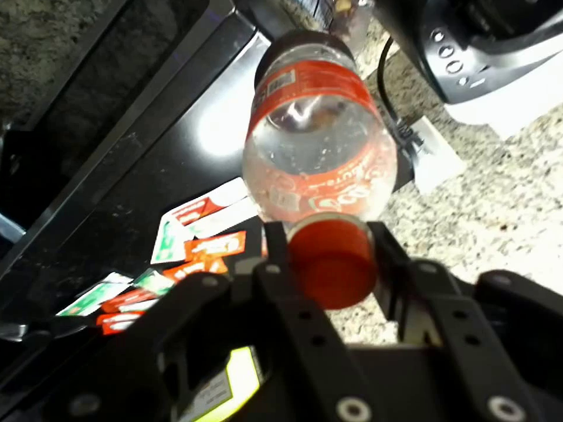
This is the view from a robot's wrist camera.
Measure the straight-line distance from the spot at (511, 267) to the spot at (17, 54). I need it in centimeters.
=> approximately 70.2 centimeters
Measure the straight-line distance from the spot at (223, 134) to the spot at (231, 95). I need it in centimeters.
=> approximately 4.4 centimeters
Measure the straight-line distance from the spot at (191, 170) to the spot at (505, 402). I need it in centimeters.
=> approximately 38.8 centimeters
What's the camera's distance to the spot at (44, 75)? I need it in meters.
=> approximately 0.601 meters
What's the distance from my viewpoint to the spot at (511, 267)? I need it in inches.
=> approximately 21.5 inches
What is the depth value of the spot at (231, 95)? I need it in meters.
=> approximately 0.379 meters
